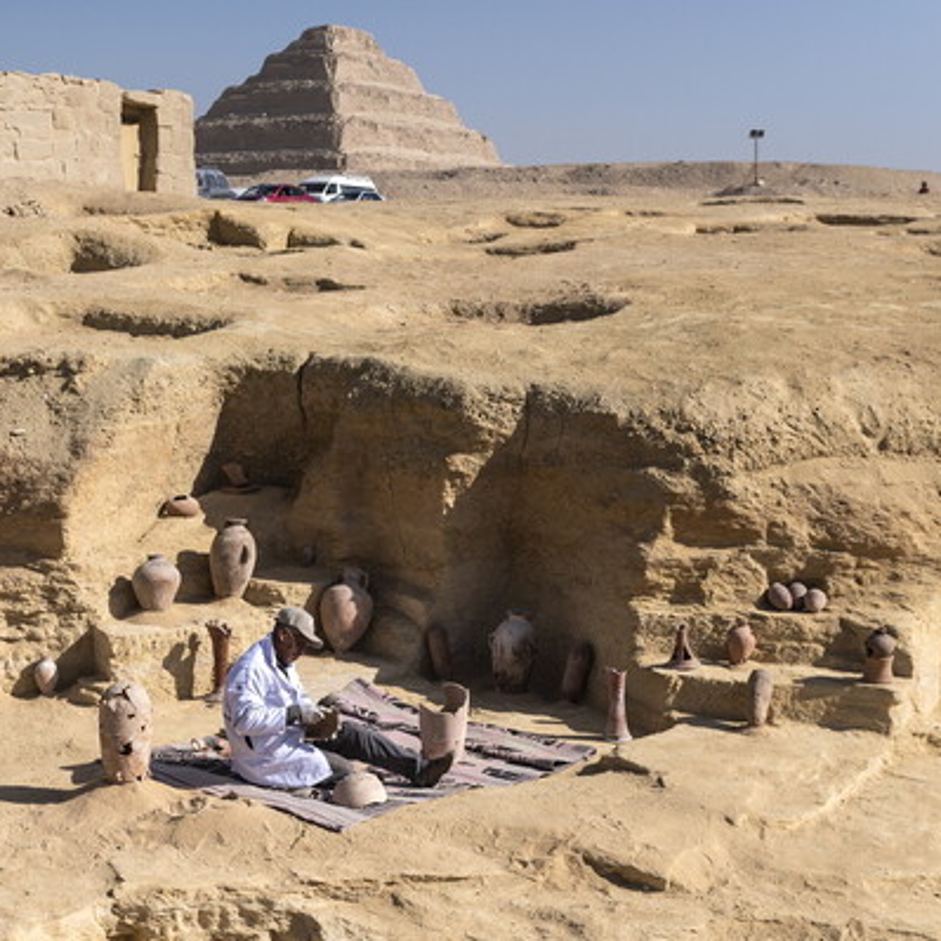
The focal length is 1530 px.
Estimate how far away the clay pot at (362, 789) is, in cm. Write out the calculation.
Opposite edges: (330, 795), (387, 791)
True size ≈ 27.2 cm
Apparent size = √((387 - 330)² + (795 - 791)²) = 57 px
Depth = focal length × true size / apparent size = 1530 × 27.2 / 57 = 730.1 cm
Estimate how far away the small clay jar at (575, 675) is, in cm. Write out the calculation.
Opposite edges: (585, 640), (569, 703)
True size ≈ 39.5 cm
Apparent size = √((585 - 569)² + (703 - 640)²) = 65 px
Depth = focal length × true size / apparent size = 1530 × 39.5 / 65 = 929.8 cm
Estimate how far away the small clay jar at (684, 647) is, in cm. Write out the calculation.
Opposite edges: (683, 623), (683, 670)
True size ≈ 27.1 cm
Apparent size = 670 - 623 = 47 px
Depth = focal length × true size / apparent size = 1530 × 27.1 / 47 = 882.2 cm
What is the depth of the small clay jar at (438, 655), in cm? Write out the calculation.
Opposite edges: (434, 623), (442, 681)
True size ≈ 36.8 cm
Apparent size = √((442 - 434)² + (681 - 623)²) = 59 px
Depth = focal length × true size / apparent size = 1530 × 36.8 / 59 = 954.3 cm
